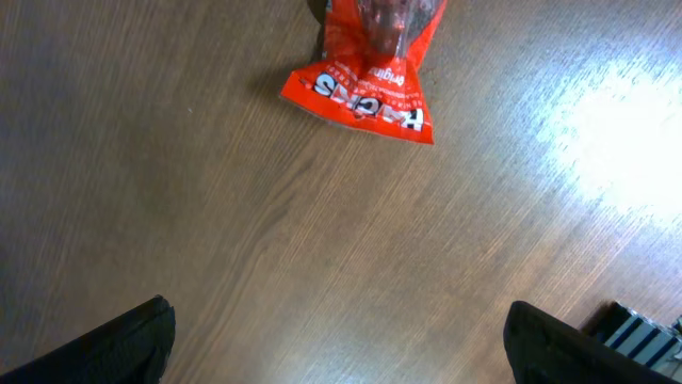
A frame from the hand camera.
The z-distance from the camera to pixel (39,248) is 0.348 meters.
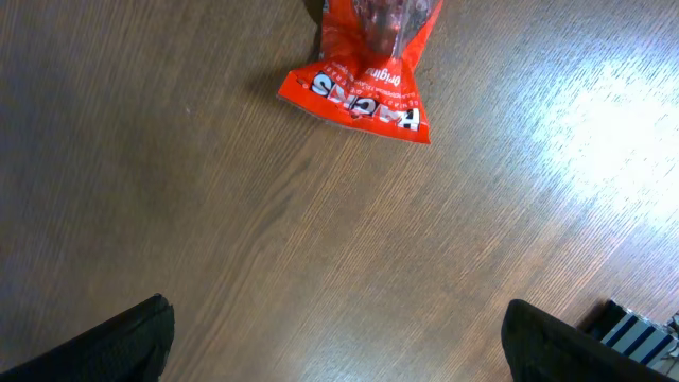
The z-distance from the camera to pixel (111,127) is 0.309 meters.
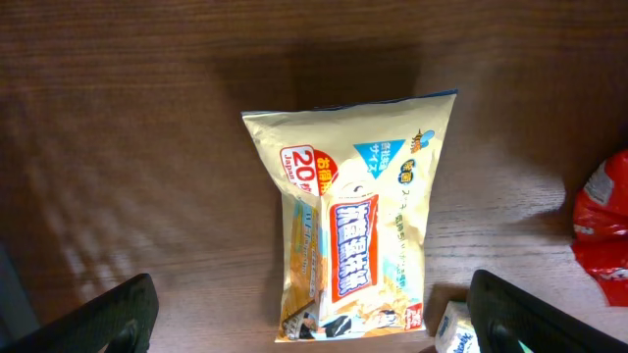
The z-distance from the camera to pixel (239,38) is 0.218 meters.
